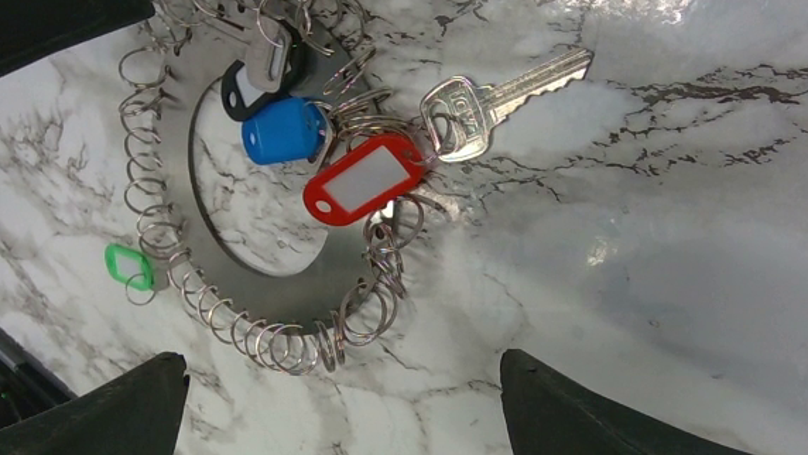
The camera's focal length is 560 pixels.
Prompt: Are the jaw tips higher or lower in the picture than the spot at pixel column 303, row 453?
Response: Higher.

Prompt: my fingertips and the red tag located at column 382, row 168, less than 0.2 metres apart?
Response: Yes.

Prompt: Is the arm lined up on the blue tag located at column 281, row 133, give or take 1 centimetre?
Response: No.

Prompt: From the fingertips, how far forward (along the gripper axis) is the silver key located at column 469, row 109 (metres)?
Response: About 0.070 metres.

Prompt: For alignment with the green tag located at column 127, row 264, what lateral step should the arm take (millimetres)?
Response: Left 130 millimetres.

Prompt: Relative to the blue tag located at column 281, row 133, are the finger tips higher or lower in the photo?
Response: Lower.

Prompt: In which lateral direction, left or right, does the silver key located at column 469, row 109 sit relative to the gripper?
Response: Right.

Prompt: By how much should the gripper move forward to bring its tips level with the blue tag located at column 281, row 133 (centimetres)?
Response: About 10.1 centimetres.

